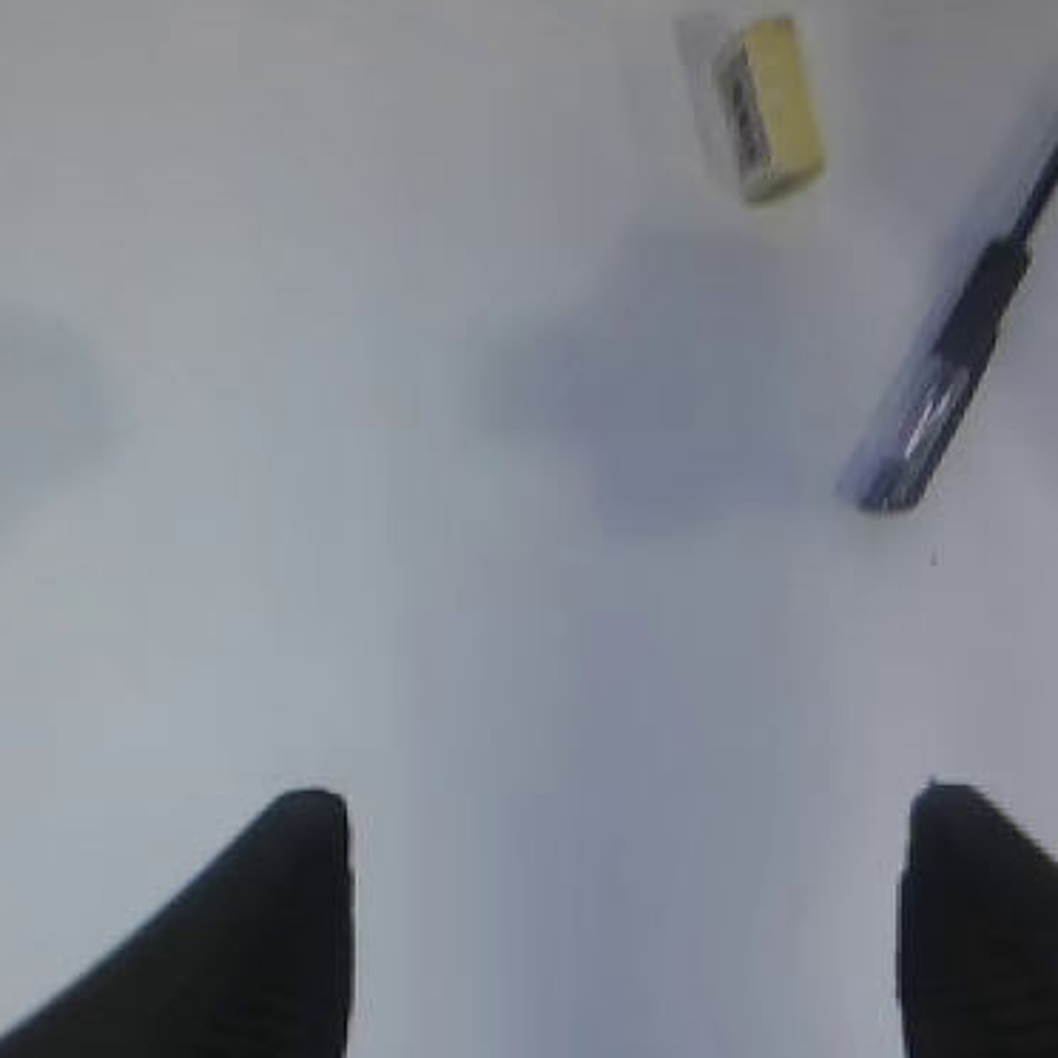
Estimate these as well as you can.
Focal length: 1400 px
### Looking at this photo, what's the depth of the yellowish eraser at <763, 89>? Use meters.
approx. 0.292 meters

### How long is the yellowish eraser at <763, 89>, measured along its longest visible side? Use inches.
approx. 1.4 inches

